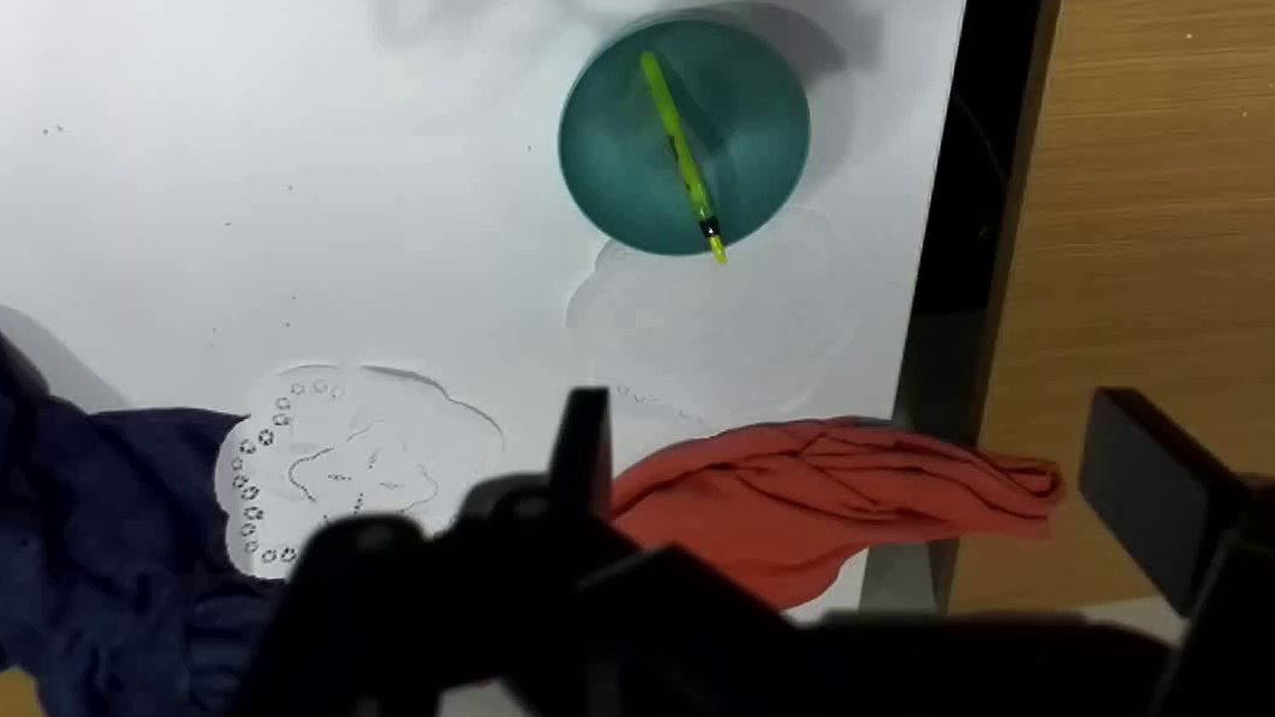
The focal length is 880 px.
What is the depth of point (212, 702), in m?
0.781
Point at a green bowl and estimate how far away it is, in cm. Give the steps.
Position in the image: (609, 158)
Edges: (617, 241), (751, 31)
Apparent span = √((751 - 617)² + (241 - 31)²) = 249 px
Real span ≈ 17.4 cm
Depth = focal length × real span / apparent span = 880 × 17.4 / 249 = 61.5 cm
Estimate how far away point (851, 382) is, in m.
0.816
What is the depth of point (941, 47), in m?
0.651
